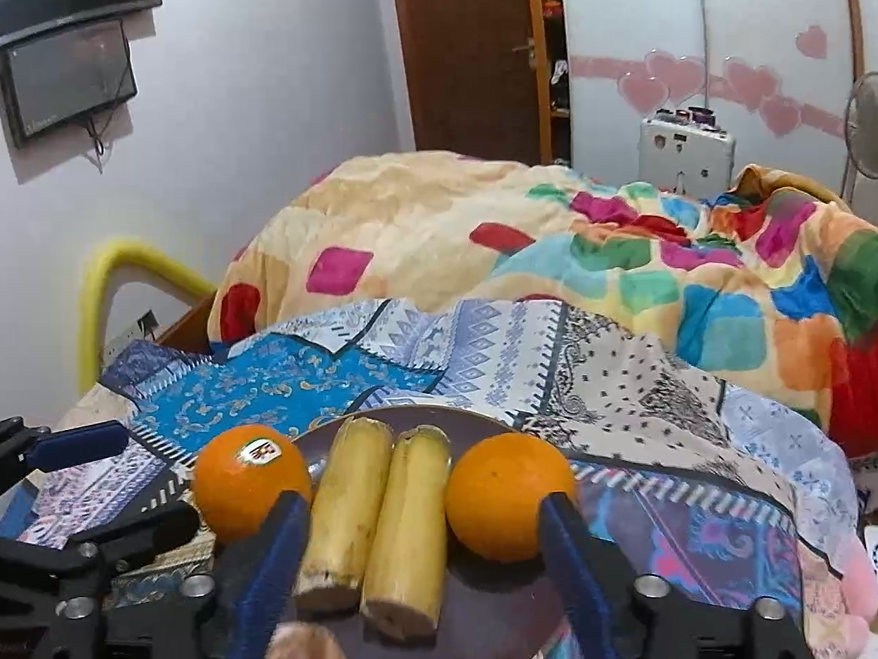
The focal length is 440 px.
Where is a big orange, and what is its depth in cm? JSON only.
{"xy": [497, 488], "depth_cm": 18.6}
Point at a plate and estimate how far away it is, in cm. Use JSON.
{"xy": [501, 615], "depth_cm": 18.0}
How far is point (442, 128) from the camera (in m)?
2.31
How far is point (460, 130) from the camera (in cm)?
227.5
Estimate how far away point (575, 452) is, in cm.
25.8
